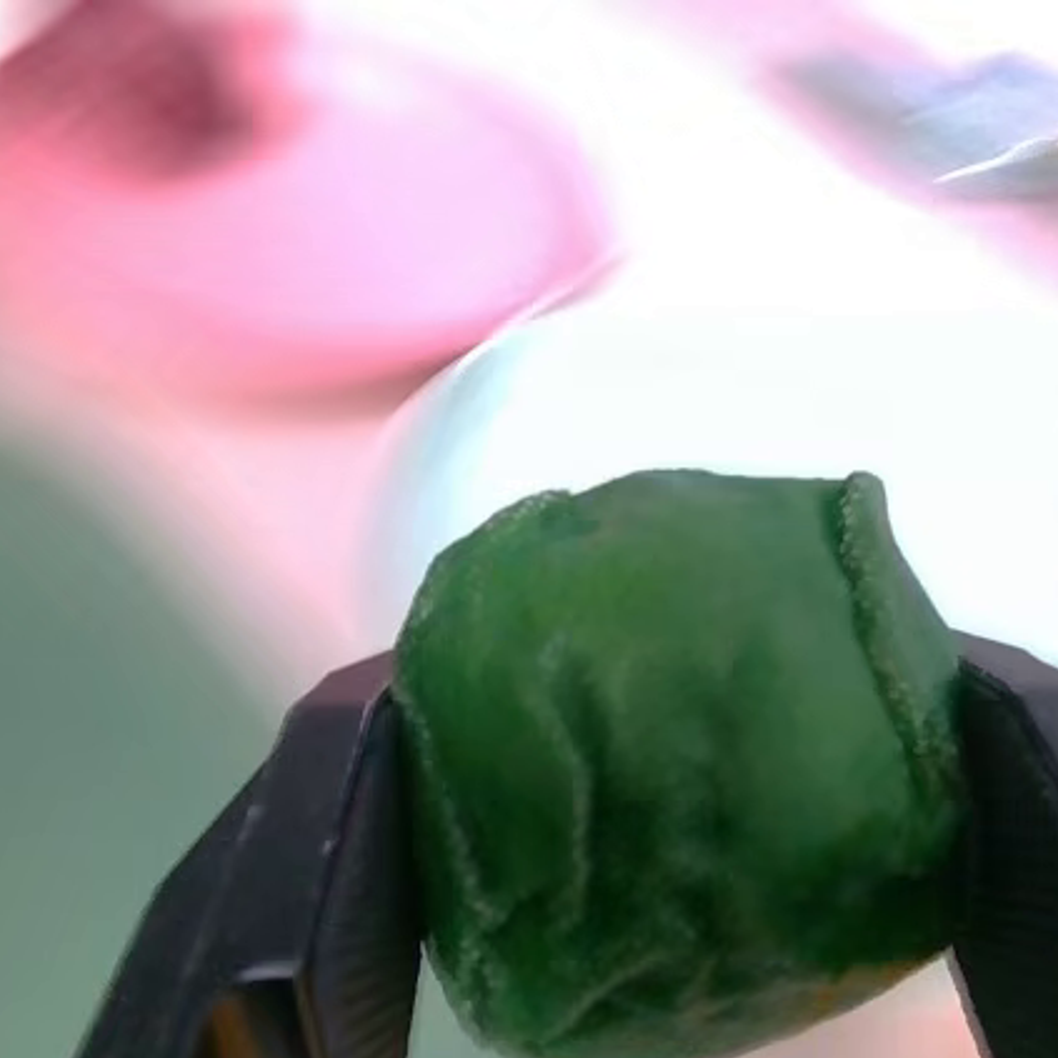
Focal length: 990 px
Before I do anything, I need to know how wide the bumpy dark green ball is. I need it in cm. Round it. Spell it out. Four centimetres.
